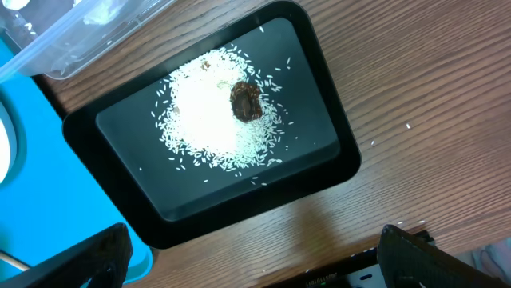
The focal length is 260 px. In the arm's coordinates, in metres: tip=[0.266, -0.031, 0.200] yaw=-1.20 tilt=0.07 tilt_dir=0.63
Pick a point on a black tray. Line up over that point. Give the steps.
Black tray: pixel (174, 208)
Going straight down, the gripper lands at: (257, 108)
Gap right in the picture ≈ -0.109 m
Gap up in the picture ≈ -0.136 m
Picture right, in the arm's axes = (cos(yaw), sin(yaw)) = (cos(-1.20), sin(-1.20)) = (0.362, -0.932)
Picture up, in the arm's axes = (-sin(yaw), cos(yaw)) = (0.932, 0.362)
Move = gap right * picture right + gap up * picture up = -0.109 * (0.362, -0.932) + (-0.136) * (0.932, 0.362) = (-0.166, 0.052) m
Goal = tip + move = (0.266, -0.031) + (-0.166, 0.052) = (0.100, 0.021) m
Distance to move = sqrt((-0.166)^2 + 0.052^2) = 0.174 m
Lined up already (within 0.02 m)? 0.174 >= 0.02, so no
